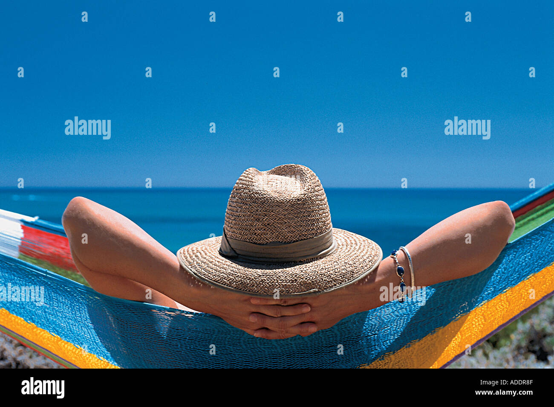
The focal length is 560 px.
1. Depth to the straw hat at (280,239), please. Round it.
about 90 centimeters
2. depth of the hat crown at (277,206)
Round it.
about 90 centimeters
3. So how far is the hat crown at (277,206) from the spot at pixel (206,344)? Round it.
about 29 centimeters
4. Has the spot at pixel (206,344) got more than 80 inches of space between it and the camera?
no
